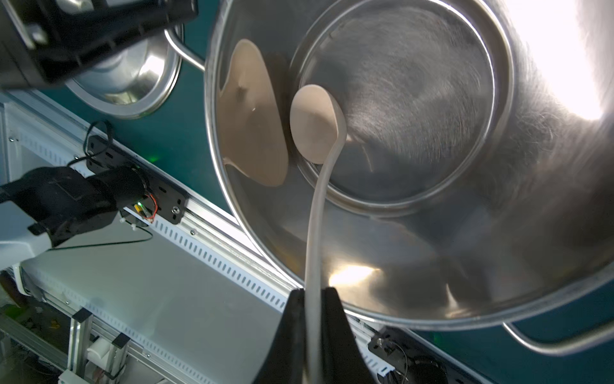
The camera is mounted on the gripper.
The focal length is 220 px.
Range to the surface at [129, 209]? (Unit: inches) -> I'd estimate 16.5 in.
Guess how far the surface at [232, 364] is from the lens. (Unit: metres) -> Maybe 0.515 m.
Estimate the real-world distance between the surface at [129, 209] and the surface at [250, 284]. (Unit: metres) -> I get 0.274 m.
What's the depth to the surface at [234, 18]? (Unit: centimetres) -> It's roughly 12.9 cm from the lens.
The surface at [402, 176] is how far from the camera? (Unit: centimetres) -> The surface at [402, 176] sits about 29.1 cm away.
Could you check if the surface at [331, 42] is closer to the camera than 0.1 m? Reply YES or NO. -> NO.
